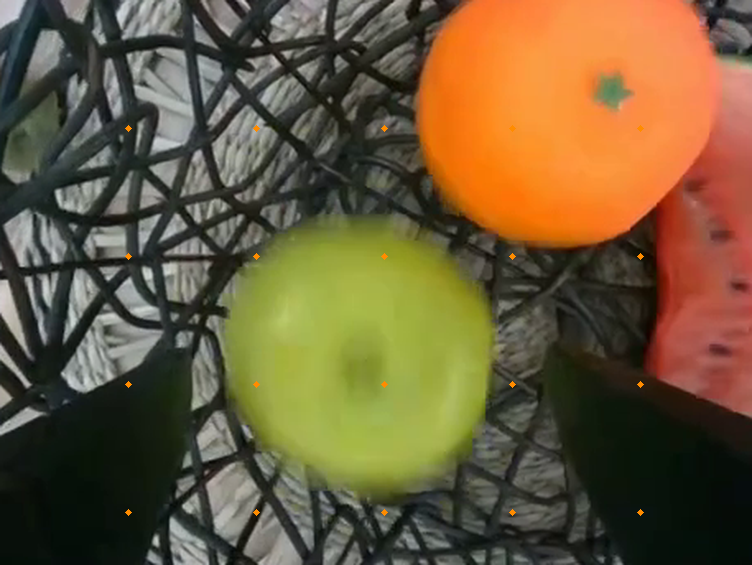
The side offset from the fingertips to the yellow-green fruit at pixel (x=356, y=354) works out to 0.1 cm left.
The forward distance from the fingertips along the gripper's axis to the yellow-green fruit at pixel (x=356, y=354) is 2.4 cm.
